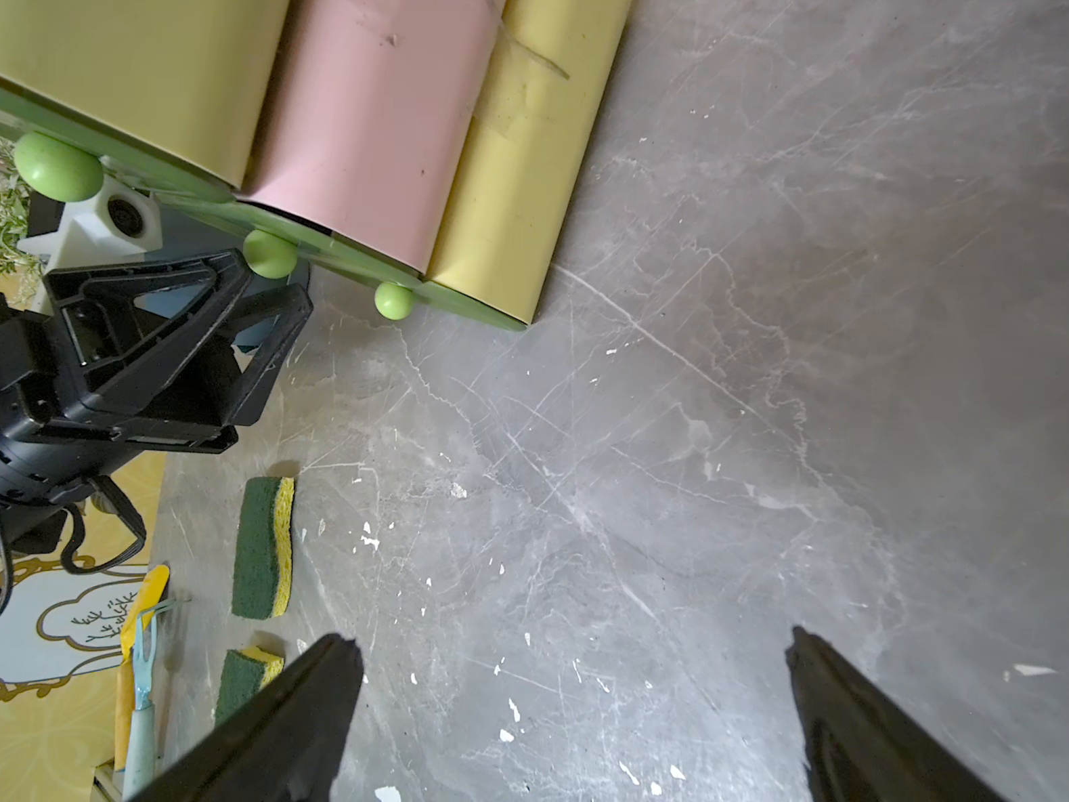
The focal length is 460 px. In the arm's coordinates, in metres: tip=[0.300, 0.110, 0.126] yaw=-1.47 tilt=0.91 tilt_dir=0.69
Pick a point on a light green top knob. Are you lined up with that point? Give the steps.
Light green top knob: at (61, 171)
Going straight down, the gripper lands at: (732, 595)
Error right in the image: about -0.151 m
Error up in the image: about 0.129 m
Image right, in the arm's axes = (cos(yaw), sin(yaw)) = (cos(-1.47), sin(-1.47)) = (0.101, -0.995)
Image up, in the arm's axes = (-sin(yaw), cos(yaw)) = (0.995, 0.101)
Move = error right * image right + error up * image up = -0.151 * (0.101, -0.995) + 0.129 * (0.995, 0.101) = (0.113, 0.163) m
Target = tip + move = (0.300, 0.110) + (0.113, 0.163) = (0.413, 0.273) m
Distance to move = sqrt(0.113^2 + 0.163^2) = 0.198 m
Lined up (within 0.02 m)? 0.198 >= 0.02, so no
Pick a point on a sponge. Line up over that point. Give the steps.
Sponge: at (264, 555)
Going straight down, the gripper lands at: (732, 595)
Error right in the image: about -0.386 m
Error up in the image: about -0.001 m
Image right, in the arm's axes = (cos(yaw), sin(yaw)) = (cos(-1.47), sin(-1.47)) = (0.101, -0.995)
Image up, in the arm's axes = (-sin(yaw), cos(yaw)) = (0.995, 0.101)
Move = error right * image right + error up * image up = -0.386 * (0.101, -0.995) + (-0.001) * (0.995, 0.101) = (-0.040, 0.384) m
Target = tip + move = (0.300, 0.110) + (-0.040, 0.384) = (0.260, 0.494) m
Distance to move = sqrt((-0.040)^2 + 0.384^2) = 0.386 m
Lined up to begin with (within 0.02 m)? 0.386 >= 0.02, so no
